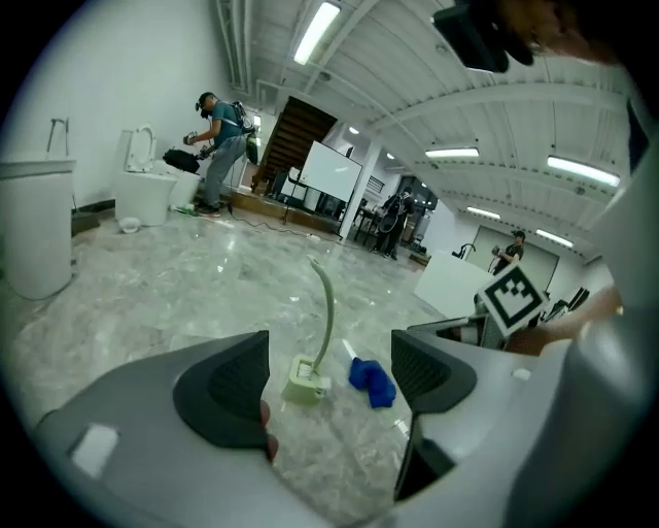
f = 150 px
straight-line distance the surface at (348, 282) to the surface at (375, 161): 338cm
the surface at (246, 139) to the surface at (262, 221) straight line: 119cm
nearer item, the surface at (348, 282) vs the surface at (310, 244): The surface at (348, 282)
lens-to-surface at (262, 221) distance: 228cm
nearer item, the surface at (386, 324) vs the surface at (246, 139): The surface at (386, 324)
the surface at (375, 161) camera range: 331cm
